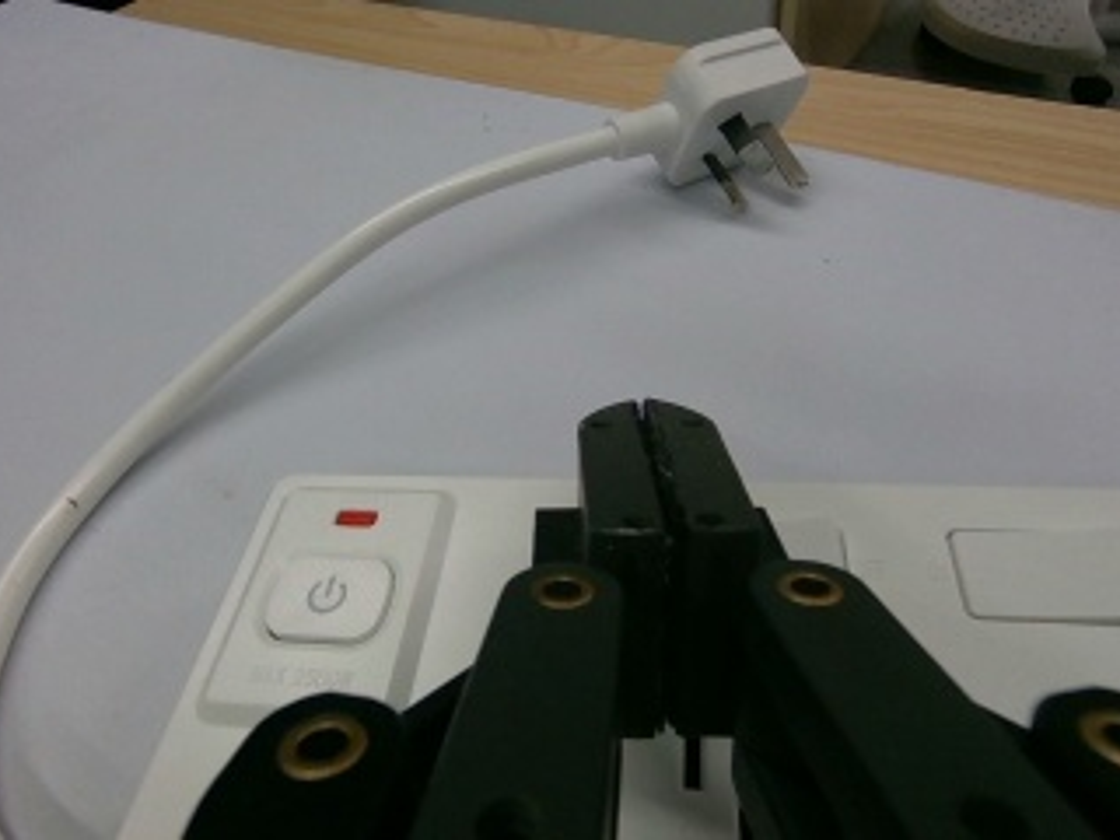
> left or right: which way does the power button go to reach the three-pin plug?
right
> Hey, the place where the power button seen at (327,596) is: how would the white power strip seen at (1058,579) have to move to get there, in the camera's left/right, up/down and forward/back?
10 centimeters left, then 0 centimeters down, then 1 centimeter forward
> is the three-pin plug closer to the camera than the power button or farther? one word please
farther
